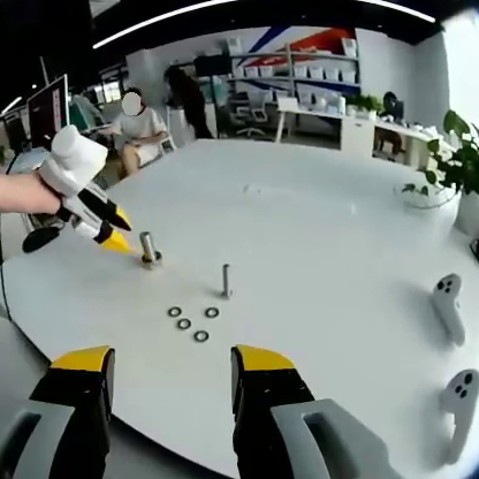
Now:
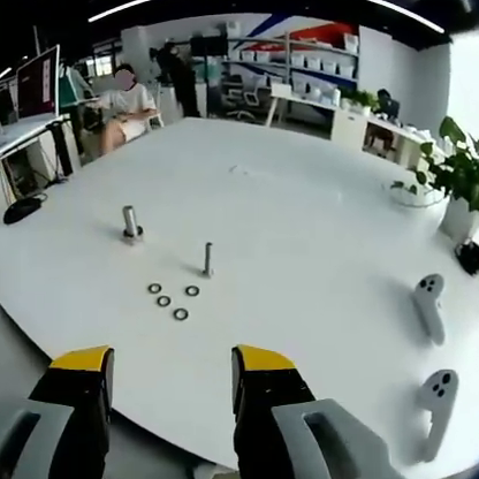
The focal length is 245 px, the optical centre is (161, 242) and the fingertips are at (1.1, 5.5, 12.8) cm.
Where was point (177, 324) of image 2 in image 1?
[198, 346]
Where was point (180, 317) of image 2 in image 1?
[201, 339]
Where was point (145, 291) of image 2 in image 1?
[165, 315]
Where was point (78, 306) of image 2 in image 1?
[100, 332]
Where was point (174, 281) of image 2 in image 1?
[194, 304]
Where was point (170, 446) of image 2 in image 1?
[188, 462]
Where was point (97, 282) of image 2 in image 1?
[117, 308]
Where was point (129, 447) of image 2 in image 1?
[147, 464]
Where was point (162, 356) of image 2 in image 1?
[184, 377]
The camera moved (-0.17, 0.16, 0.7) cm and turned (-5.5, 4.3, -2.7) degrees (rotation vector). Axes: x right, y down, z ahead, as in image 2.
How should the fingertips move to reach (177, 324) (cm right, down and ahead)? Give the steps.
Same point in image 1: (198, 346)
Lens distortion: small
Corrected for the turn = (198, 346) rotated by (5.5, -4.3, 2.7) degrees = (174, 320)
Shift in y = 320 - 324 = -4 px, too small to triangulate
Estimated depth ≈ 28.8 cm
Right of the camera ≈ 2.0 cm
Down from the camera ≈ 10.1 cm
From the fingertips = (right, down, depth) - fingertips = (2.0, 10.1, 28.8) - (1.1, 5.5, 12.8) = (0.9, 4.6, 16.0) cm
Between the fingers? no
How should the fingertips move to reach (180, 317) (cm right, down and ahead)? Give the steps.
Same point in image 1: (201, 339)
Lens distortion: small
Corrected for the turn = (201, 339) rotated by (5.5, -4.3, 2.7) degrees = (177, 313)
Shift in y = 313 - 317 = -4 px, too small to triangulate
Estimated depth ≈ 29.5 cm
Right of the camera ≈ 2.4 cm
Down from the camera ≈ 9.4 cm
From the fingertips = (right, down, depth) - fingertips = (2.4, 9.4, 29.5) - (1.1, 5.5, 12.8) = (1.3, 3.9, 16.7) cm
Between the fingers? no
